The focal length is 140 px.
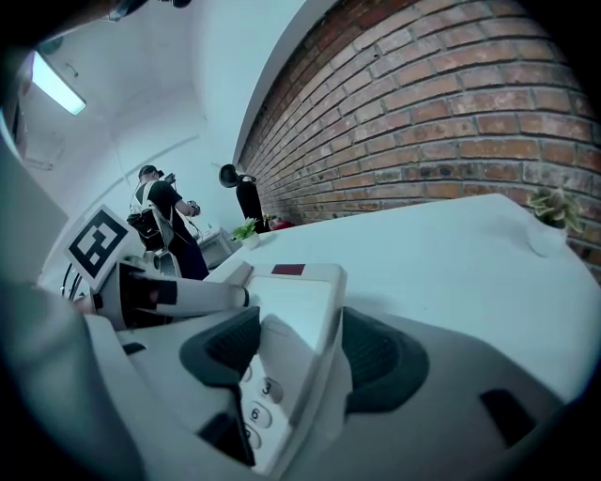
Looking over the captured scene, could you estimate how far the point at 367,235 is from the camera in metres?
0.259

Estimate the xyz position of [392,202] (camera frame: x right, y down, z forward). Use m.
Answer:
(0.353, -0.138, 0.471)

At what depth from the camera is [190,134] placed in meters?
1.439

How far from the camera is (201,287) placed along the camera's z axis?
0.100 meters

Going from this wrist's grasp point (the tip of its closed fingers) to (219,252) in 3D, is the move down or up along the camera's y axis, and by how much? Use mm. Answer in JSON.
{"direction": "down", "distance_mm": 110}

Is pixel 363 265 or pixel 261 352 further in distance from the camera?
pixel 363 265

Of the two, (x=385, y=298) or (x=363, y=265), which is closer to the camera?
(x=385, y=298)

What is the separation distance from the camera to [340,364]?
9.8cm

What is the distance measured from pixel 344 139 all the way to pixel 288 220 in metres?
0.990

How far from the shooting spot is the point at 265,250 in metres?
0.403

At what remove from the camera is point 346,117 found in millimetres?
422

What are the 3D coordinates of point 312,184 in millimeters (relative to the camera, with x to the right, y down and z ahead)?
(76, -326, 815)

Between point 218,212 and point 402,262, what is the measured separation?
216.1cm

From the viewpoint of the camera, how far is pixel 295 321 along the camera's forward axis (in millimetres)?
97

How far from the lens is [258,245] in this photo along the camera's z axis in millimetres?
456

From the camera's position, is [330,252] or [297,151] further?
[297,151]

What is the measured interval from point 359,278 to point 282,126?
932 mm

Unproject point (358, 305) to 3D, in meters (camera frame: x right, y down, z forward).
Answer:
(0.067, 0.076, 0.146)

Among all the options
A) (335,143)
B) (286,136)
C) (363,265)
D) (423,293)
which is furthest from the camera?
(286,136)

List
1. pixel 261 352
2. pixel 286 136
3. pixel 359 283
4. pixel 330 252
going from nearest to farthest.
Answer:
1. pixel 261 352
2. pixel 359 283
3. pixel 330 252
4. pixel 286 136

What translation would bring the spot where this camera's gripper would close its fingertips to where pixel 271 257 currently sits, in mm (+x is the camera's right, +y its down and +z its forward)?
(-62, -6, 241)

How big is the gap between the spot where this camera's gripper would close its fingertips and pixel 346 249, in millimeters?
176

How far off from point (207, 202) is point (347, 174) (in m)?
1.926

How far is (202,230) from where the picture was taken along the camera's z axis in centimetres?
176.9

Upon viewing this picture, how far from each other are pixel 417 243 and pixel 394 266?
0.059m

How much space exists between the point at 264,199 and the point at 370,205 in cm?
141.5

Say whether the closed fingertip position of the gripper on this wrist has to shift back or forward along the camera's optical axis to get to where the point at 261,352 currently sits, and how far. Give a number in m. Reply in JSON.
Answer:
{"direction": "back", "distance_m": 0.020}
